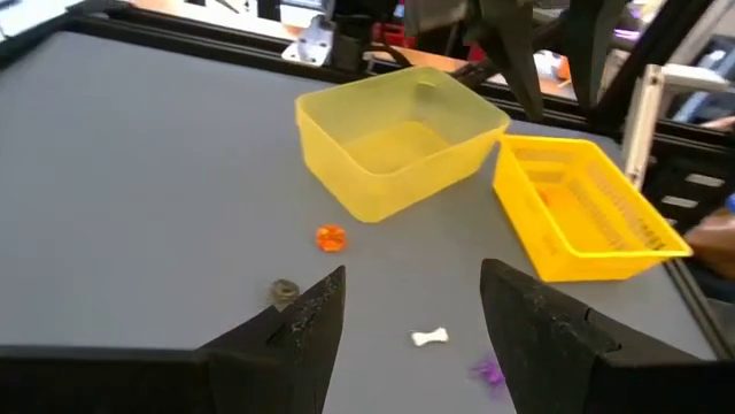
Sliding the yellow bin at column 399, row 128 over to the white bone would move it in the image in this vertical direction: down.
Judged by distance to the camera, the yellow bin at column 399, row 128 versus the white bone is farther.
